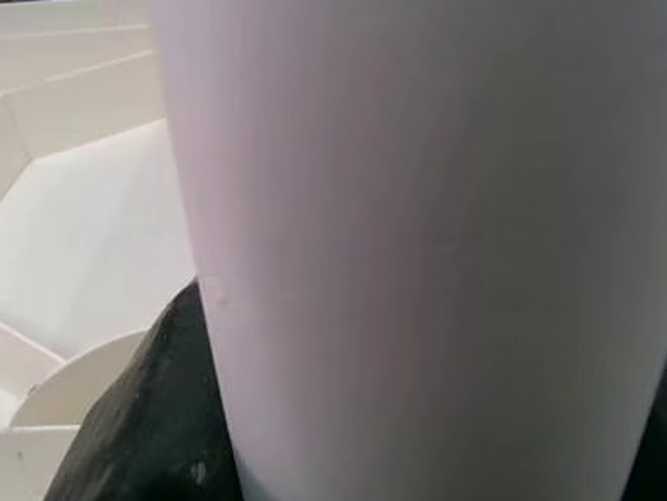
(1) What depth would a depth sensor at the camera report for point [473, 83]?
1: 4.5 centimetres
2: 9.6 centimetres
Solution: 1: 4.5 centimetres
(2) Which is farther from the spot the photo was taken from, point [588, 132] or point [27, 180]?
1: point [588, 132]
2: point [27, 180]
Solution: 2: point [27, 180]
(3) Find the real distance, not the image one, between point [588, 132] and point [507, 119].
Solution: 0.6 centimetres
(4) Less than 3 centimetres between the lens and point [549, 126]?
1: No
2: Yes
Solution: 1: No
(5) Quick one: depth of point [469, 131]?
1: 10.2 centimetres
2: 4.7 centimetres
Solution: 2: 4.7 centimetres
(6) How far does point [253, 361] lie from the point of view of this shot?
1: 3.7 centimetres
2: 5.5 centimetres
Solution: 2: 5.5 centimetres
